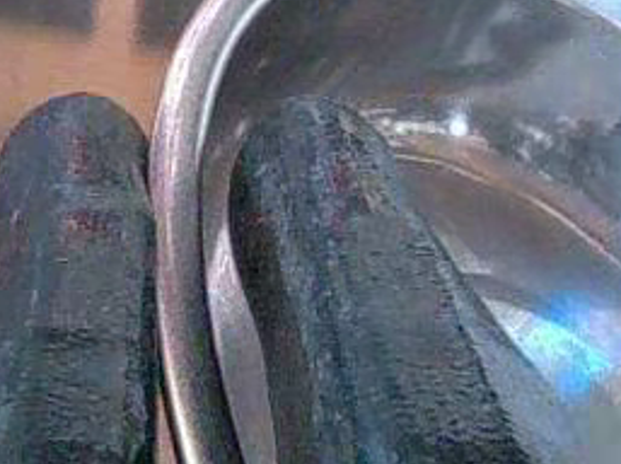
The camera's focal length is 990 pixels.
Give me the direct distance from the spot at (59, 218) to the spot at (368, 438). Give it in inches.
About 1.1 in
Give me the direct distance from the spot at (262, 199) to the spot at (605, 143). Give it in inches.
About 4.8 in
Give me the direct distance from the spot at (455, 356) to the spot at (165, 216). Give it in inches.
About 1.2 in
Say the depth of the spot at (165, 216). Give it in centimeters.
About 8.6 cm
